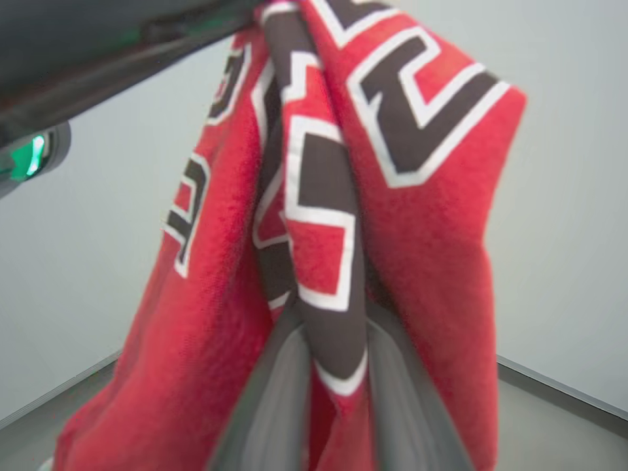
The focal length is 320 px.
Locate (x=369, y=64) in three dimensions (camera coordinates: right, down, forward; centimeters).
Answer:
(1.1, -3.5, 6.8)

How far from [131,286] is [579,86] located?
821mm

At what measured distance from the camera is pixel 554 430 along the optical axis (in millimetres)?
595

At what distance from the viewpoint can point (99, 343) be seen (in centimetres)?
59.1

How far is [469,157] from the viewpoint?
6.1 centimetres

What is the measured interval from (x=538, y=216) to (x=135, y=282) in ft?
2.478

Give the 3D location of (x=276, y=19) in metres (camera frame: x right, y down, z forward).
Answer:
(-0.008, -0.048, 0.075)

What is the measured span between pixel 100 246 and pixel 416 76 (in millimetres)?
628

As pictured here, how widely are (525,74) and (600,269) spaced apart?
353mm

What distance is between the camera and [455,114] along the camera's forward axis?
0.062m

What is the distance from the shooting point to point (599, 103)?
46.0 cm

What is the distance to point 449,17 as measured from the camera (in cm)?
53.5

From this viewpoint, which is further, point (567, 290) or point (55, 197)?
point (567, 290)

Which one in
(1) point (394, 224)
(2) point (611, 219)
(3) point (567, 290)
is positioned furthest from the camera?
(3) point (567, 290)

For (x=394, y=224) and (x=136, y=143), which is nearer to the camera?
(x=394, y=224)

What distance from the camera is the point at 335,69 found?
7.0cm

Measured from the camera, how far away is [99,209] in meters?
0.545

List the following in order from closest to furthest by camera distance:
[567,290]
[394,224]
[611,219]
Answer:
[394,224] → [611,219] → [567,290]

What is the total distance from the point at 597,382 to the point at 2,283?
1.048 meters

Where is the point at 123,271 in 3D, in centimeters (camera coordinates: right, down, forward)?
(-34.9, 6.7, 60.0)

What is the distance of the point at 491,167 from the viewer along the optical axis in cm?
6.1

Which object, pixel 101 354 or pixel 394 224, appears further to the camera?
pixel 101 354

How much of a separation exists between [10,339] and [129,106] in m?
0.407
